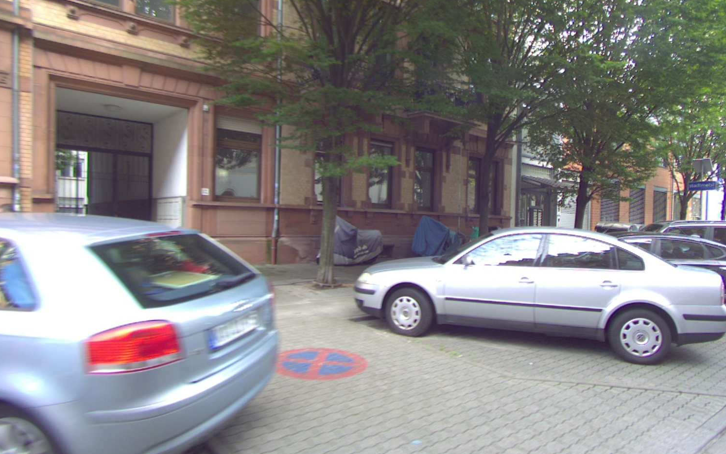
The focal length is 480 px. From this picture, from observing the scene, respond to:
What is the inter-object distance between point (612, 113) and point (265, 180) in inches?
361

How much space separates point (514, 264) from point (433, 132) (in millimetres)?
10966

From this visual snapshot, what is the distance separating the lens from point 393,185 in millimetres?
15429

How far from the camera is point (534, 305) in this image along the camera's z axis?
5729 mm

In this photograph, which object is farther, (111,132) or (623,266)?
(111,132)

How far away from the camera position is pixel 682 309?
5206 millimetres

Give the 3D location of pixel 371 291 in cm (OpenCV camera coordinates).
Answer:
(12, 83, 642)

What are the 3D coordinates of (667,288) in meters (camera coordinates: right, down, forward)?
(3.41, 0.67, 5.34)

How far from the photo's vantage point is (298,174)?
1298 cm

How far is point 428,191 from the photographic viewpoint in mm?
17059

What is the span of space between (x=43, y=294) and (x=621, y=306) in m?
5.63

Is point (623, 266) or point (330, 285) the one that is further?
point (330, 285)

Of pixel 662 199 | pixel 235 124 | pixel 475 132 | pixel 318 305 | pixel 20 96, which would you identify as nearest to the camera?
pixel 318 305

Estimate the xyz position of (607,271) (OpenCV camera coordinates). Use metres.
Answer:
(2.83, 0.50, 5.54)

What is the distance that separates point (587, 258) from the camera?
6878 mm

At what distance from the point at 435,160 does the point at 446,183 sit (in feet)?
2.95

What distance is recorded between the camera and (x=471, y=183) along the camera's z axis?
2098cm

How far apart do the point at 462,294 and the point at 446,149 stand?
37.4ft

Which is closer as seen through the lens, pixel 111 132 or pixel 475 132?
pixel 111 132

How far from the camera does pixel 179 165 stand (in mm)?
12137

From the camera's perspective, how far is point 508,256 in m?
7.25

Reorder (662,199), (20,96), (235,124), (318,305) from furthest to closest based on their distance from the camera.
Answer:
(662,199) → (235,124) → (20,96) → (318,305)

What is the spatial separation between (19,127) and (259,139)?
5.15 metres
